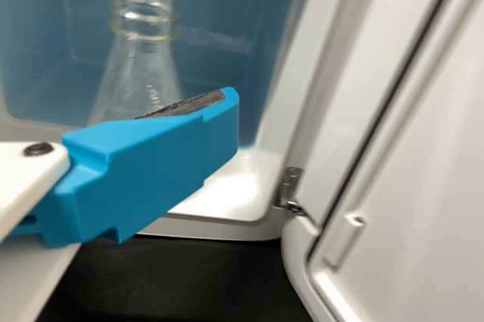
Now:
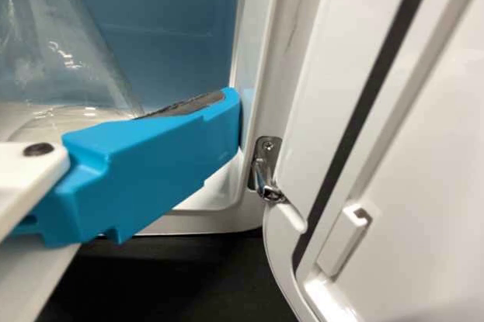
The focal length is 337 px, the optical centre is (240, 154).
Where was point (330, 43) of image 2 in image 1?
[343, 110]
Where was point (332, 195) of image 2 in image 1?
[339, 207]
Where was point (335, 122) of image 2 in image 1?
[344, 158]
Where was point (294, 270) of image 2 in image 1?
[306, 264]
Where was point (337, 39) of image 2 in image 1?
[348, 109]
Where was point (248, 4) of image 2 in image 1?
[285, 75]
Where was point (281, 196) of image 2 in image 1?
[300, 210]
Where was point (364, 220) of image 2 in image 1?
[361, 224]
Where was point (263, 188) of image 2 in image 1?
[287, 203]
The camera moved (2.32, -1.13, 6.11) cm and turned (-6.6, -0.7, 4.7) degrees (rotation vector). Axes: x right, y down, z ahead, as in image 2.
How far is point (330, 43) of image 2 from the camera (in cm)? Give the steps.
Same point in image 1: (343, 110)
Lens distortion: small
Without the rotation = (343, 110) rotated by (6.6, 0.7, -4.7) degrees = (344, 61)
Disparity in y = 61 - 43 = 18 px
Pixels from centre = 61 - 154 = -93 px
Depth = (focal length * move down - pixels from centre * move ahead) / disparity = (337 * (-1.13) - (-93) * 6.11) / 18 = (-380.81 - (-568.23)) / 18 = 187.42 / 18 = 10.4 cm
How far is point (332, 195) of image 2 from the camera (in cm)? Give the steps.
Same point in image 1: (339, 207)
Lens distortion: small
Without the rotation = (339, 207) rotated by (6.6, 0.7, -4.7) degrees = (345, 160)
Disparity in y = 160 - 195 = -35 px
Pixels from centre = 160 - 154 = 6 px
Depth = (focal length * move down - pixels from centre * move ahead) / disparity = (337 * (-1.13) - 6 * 6.11) / (-35) = (-380.81 - 36.66) / (-35) = -417.47 / (-35) = 11.9 cm
